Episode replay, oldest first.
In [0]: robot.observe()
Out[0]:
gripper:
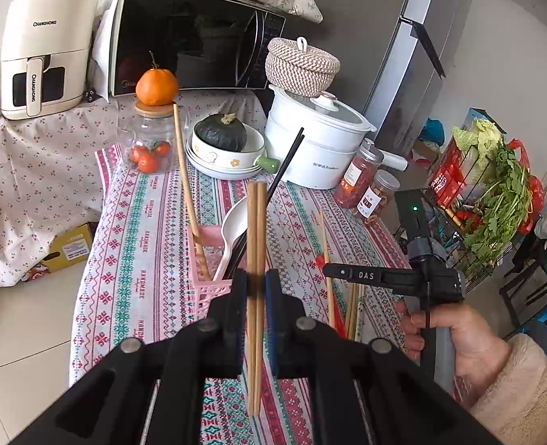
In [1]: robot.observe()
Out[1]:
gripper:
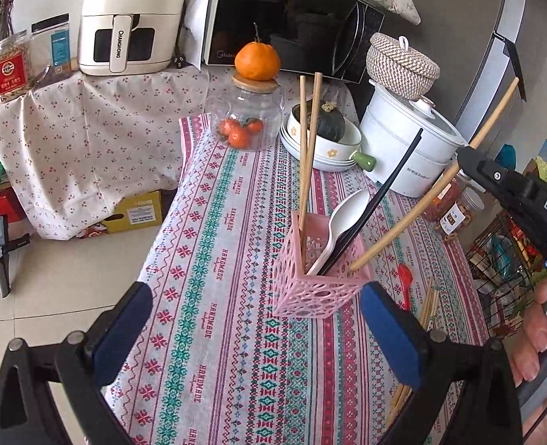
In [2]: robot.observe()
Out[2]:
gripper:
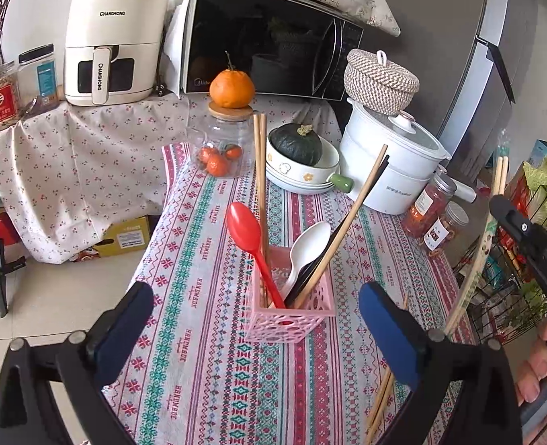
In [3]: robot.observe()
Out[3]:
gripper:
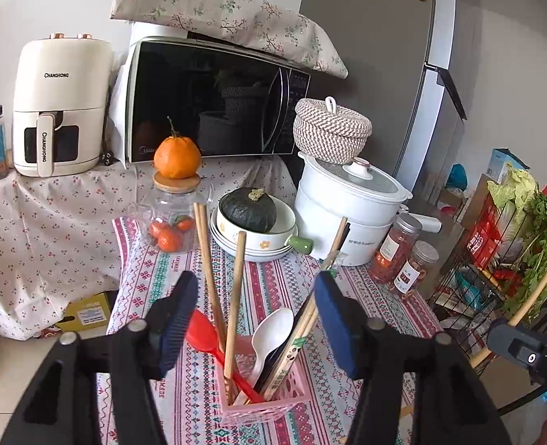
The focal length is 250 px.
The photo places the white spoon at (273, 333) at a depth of 20.8 cm.
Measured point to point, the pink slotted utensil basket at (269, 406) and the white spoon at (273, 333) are 6.9 cm apart.
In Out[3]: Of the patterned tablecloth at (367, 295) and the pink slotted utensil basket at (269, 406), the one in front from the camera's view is the pink slotted utensil basket.
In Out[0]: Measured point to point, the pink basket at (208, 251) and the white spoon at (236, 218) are 5.9 cm apart.
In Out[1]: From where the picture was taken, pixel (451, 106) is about 51.6 cm away.
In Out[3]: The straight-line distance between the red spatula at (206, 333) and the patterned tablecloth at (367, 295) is 36.8 cm.
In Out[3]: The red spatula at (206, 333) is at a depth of 15.8 cm.
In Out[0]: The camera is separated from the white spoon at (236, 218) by 25.4 cm.
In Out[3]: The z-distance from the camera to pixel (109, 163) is 45.1 cm.
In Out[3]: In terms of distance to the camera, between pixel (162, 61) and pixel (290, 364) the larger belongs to pixel (162, 61).
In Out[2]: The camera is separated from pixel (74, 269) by 52.5 cm.
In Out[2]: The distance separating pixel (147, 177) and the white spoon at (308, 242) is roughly 50.5 cm.
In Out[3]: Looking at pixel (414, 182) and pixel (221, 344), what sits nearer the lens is pixel (221, 344).
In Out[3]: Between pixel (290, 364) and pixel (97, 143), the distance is 53.3 cm.
